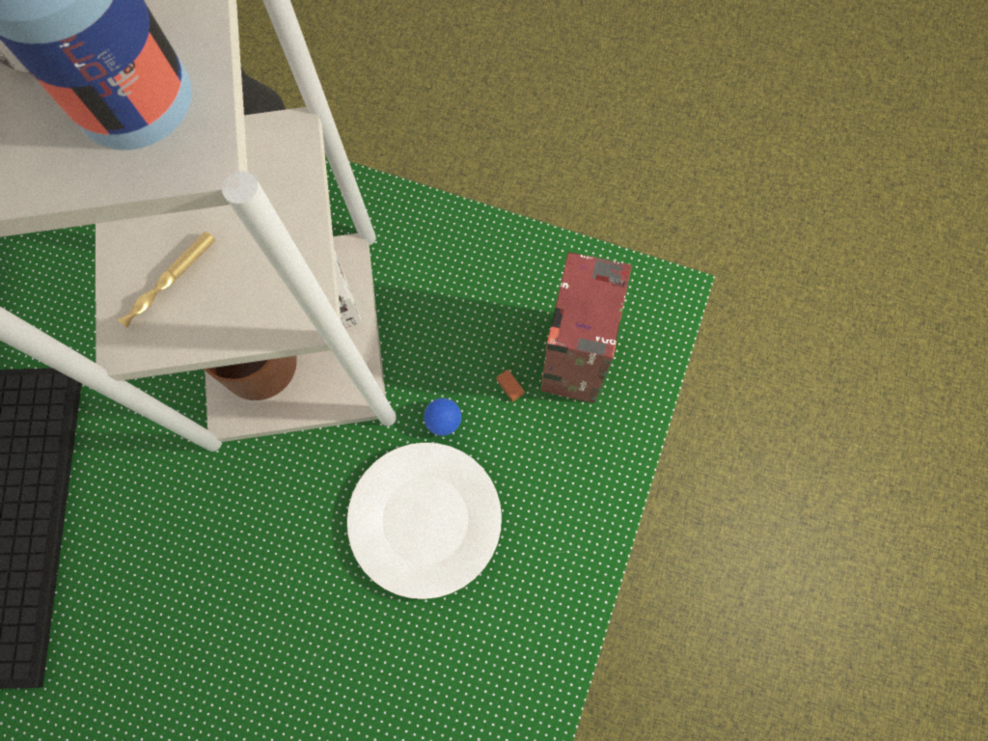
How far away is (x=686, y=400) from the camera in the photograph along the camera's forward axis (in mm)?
1796

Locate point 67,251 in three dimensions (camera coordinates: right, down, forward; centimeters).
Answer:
(-53.9, -15.1, 103.0)

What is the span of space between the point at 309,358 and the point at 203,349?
0.276 metres

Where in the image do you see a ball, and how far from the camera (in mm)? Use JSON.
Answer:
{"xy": [442, 417], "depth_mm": 916}

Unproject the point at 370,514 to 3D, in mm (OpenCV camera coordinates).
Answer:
(-140, 162, 919)

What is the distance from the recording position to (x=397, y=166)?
1.976m

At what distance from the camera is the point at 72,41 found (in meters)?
0.365

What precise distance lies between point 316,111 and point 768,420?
1.328m

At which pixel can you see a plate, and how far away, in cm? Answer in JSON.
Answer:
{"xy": [424, 520], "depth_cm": 92.2}

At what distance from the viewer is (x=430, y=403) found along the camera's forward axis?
0.930 m

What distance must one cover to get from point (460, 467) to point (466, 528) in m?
0.068

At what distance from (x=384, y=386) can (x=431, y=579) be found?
9.13 inches

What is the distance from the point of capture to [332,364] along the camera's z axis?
37.91 inches

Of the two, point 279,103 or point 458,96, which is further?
point 458,96

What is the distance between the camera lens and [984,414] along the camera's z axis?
1.774m

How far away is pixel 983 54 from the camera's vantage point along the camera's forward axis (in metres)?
2.031

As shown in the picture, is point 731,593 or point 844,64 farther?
point 844,64

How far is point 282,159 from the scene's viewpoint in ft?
2.433

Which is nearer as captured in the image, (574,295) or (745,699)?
(574,295)
